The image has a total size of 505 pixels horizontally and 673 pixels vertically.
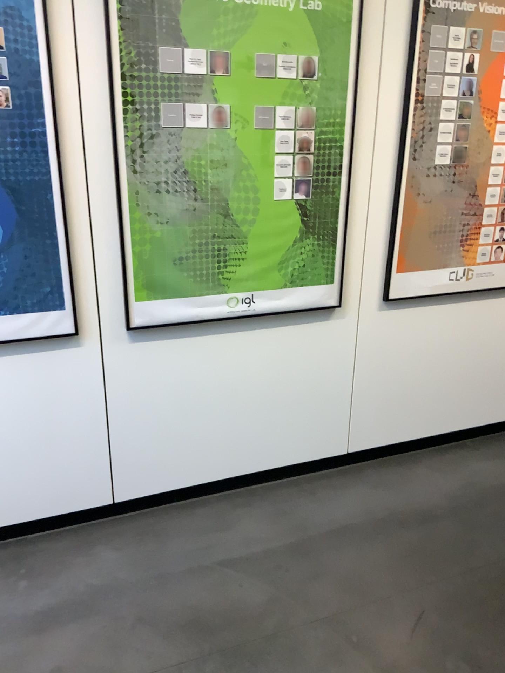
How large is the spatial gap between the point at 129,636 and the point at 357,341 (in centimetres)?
147

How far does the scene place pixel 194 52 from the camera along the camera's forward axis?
6.16 ft

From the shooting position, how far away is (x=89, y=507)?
2.31m

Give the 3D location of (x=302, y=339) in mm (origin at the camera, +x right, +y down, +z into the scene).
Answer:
(221, 43, 2424)

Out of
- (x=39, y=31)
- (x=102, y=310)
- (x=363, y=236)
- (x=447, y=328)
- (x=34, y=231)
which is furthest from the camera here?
(x=447, y=328)

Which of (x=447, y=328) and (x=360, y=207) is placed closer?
(x=360, y=207)

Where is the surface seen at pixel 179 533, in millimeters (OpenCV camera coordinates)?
(-295, 832, 2279)

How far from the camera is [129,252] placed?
202 cm

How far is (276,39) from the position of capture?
1.97 metres

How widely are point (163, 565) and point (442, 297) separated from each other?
5.54ft

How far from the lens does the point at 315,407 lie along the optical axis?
2.57 metres

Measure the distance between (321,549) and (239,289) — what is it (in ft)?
3.53

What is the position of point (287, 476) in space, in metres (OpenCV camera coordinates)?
(0.17, 0.69, 2.64)

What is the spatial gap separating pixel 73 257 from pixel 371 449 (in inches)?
66.7

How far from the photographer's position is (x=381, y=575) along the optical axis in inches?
82.0

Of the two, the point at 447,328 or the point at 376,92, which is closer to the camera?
the point at 376,92

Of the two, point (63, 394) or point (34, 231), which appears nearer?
point (34, 231)

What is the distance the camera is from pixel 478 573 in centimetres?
210

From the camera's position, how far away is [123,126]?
1876 millimetres

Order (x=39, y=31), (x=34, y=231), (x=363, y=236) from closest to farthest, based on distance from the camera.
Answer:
1. (x=39, y=31)
2. (x=34, y=231)
3. (x=363, y=236)

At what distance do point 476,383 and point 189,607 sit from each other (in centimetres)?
181

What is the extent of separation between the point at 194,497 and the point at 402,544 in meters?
0.90

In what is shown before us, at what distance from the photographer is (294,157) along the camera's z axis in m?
2.12
